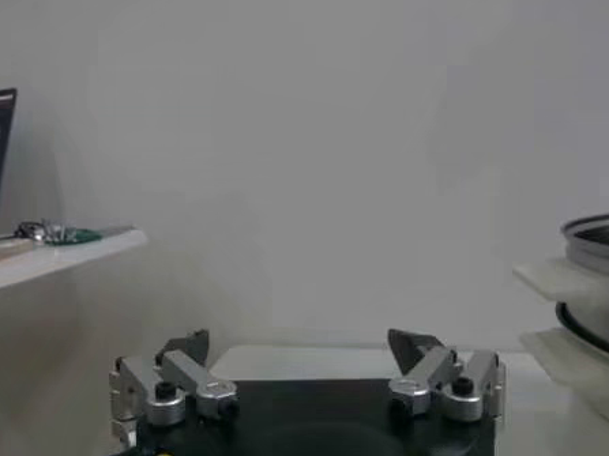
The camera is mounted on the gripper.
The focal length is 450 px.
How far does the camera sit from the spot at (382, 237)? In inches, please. 27.4 inches
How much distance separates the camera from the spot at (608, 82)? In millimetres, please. 604 millimetres
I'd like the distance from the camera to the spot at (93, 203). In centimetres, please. 80.3 centimetres
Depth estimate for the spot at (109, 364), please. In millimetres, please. 843 millimetres
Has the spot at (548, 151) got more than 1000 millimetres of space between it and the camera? No
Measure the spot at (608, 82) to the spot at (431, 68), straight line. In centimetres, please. 22.2 centimetres
